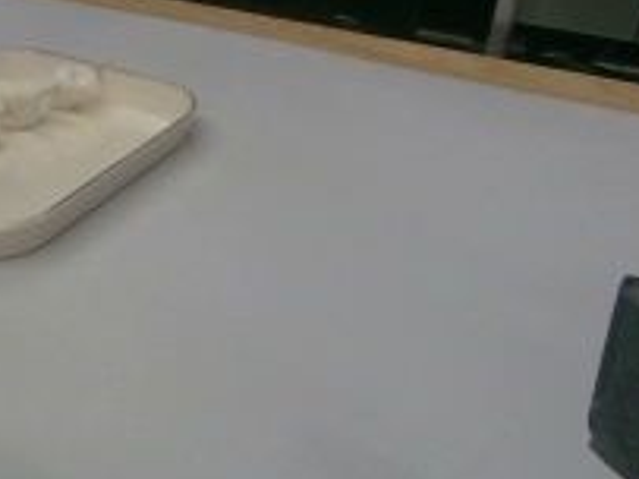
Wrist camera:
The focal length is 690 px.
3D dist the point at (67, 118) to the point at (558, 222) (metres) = 0.237
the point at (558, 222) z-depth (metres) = 0.300
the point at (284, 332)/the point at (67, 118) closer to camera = point at (284, 332)
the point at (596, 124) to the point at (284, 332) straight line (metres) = 0.226
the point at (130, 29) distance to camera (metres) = 0.461
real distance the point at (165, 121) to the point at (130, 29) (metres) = 0.154
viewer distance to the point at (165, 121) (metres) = 0.343
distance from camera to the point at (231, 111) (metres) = 0.366
